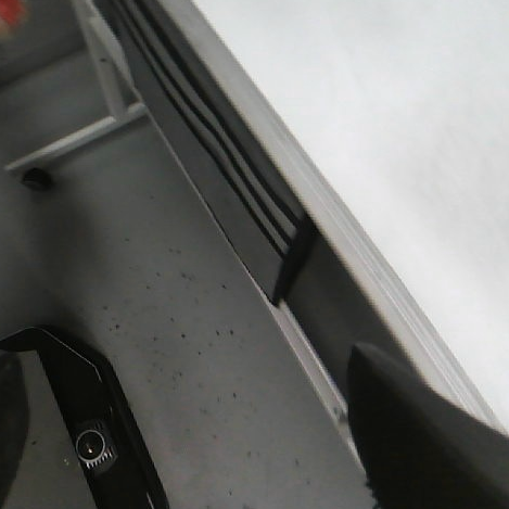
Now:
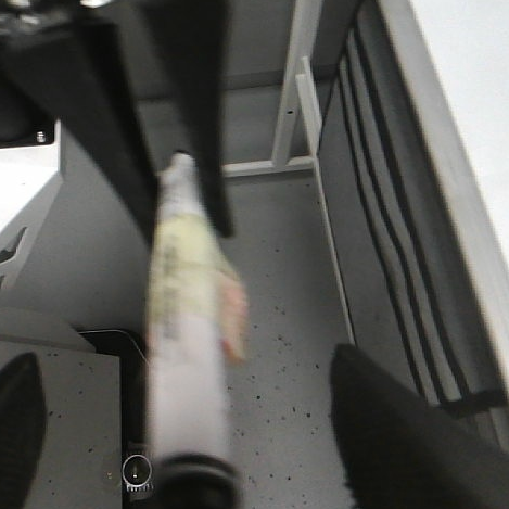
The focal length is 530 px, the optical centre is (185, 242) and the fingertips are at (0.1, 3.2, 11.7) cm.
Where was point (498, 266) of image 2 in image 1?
[244, 81]
